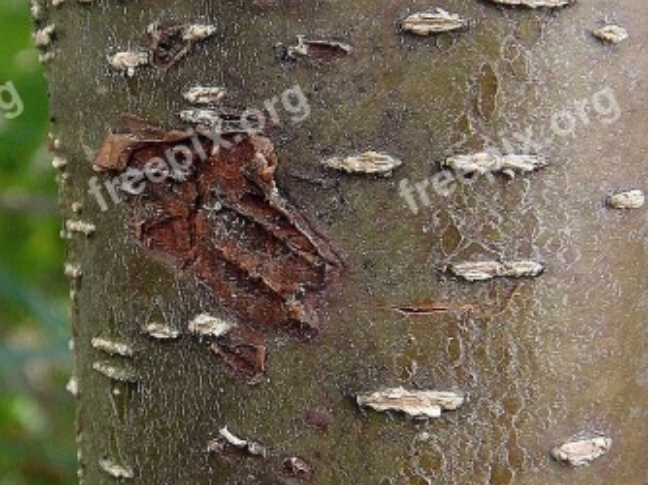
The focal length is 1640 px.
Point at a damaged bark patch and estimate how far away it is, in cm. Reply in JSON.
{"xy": [226, 229], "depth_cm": 18.0}
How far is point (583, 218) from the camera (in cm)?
17.8
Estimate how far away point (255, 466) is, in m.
0.179
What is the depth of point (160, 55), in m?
0.179
